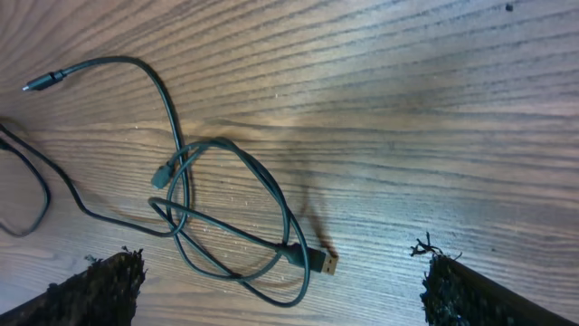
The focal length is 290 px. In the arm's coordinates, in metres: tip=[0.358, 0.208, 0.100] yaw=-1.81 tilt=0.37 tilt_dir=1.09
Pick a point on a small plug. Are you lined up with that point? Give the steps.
Small plug: pixel (164, 175)
Where the gripper would land: (346, 164)
Gap right in the picture ≈ -0.149 m
Gap up in the picture ≈ -0.029 m
Picture right, in the arm's axes = (cos(yaw), sin(yaw)) = (cos(-1.81), sin(-1.81)) = (-0.237, -0.972)
Picture up, in the arm's axes = (-sin(yaw), cos(yaw)) = (0.972, -0.237)
Move = gap right · picture right + gap up · picture up = -0.149 · (-0.237, -0.972) + (-0.029) · (0.972, -0.237) = (0.007, 0.152) m
New position = tip + move = (0.358, 0.208) + (0.007, 0.152) = (0.365, 0.360) m
Length of the move = √(0.007² + 0.152²) = 0.152 m
Lined up (within 0.02 m)? 0.152 ≥ 0.02, so no
